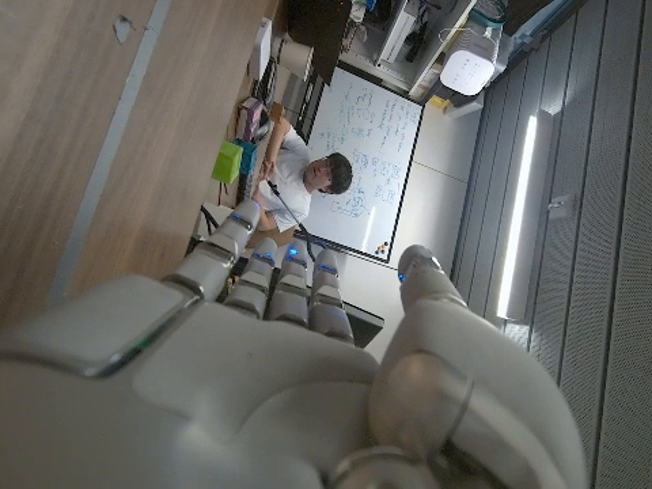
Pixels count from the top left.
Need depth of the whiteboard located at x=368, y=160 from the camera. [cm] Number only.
219.6
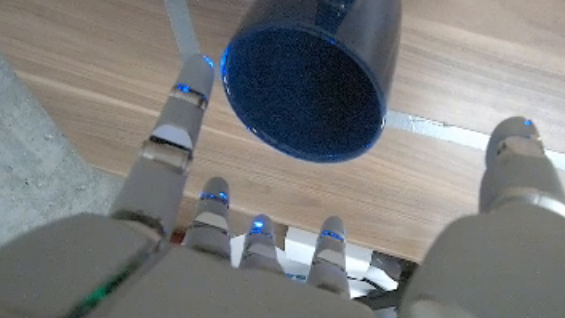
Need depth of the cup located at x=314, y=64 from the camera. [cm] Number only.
25.4
